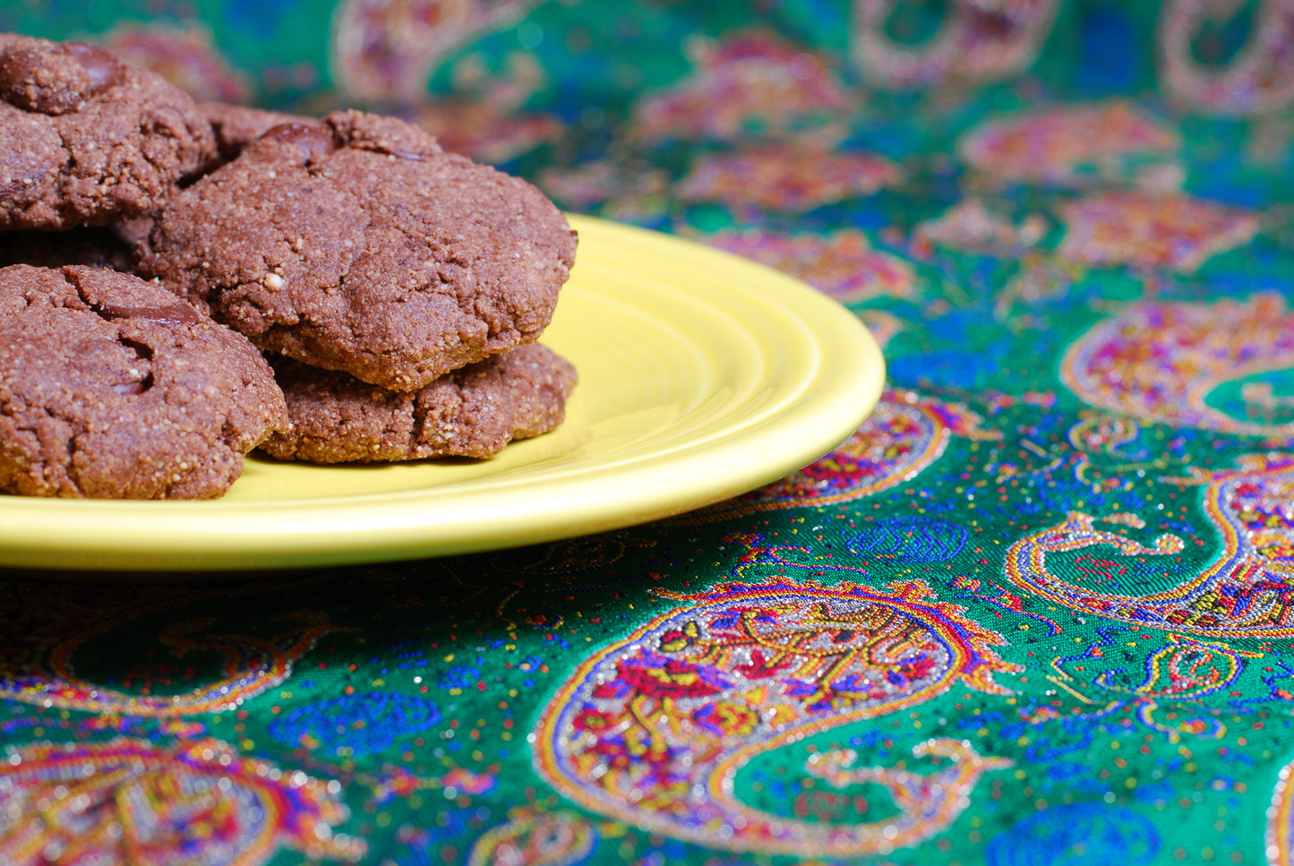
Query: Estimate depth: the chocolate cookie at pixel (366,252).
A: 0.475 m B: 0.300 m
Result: B
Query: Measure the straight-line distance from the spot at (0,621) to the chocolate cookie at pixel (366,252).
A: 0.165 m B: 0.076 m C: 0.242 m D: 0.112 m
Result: B
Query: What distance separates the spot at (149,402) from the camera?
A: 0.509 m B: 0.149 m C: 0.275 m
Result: C
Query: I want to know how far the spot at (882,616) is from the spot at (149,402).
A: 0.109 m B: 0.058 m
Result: A
